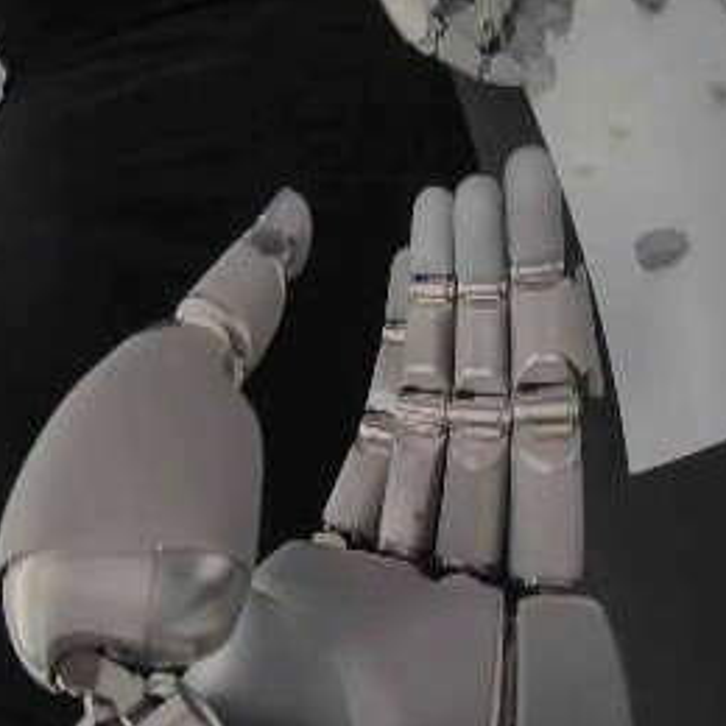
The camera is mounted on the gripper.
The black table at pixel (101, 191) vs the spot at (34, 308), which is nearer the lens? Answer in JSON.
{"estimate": "spot at (34, 308)"}
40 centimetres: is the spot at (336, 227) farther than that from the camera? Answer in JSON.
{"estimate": true}
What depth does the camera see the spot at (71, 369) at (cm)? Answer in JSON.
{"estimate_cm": 63.8}
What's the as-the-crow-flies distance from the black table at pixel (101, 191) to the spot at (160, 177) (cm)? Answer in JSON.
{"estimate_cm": 17.4}
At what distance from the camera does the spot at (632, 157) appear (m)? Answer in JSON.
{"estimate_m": 0.166}
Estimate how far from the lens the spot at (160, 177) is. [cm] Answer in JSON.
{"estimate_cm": 81.6}
